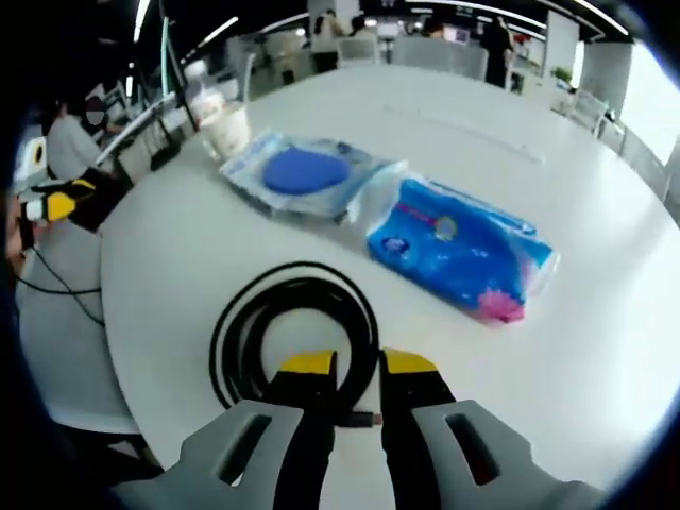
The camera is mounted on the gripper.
Of the spot at pixel (x=274, y=85) and the spot at pixel (x=452, y=302), the camera is closer to the spot at pixel (x=452, y=302).
Looking through the camera, the spot at pixel (x=232, y=253) is about 186 mm away.
In the real scene, the spot at pixel (x=293, y=115) and the spot at pixel (x=279, y=215) are separated by 295 mm, point to point.
